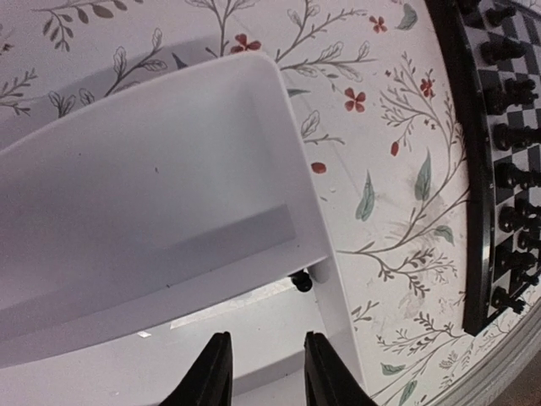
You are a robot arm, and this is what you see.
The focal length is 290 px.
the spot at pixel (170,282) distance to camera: 0.125 m
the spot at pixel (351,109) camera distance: 0.141 m
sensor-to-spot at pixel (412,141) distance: 0.153 m
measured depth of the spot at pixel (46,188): 0.106 m
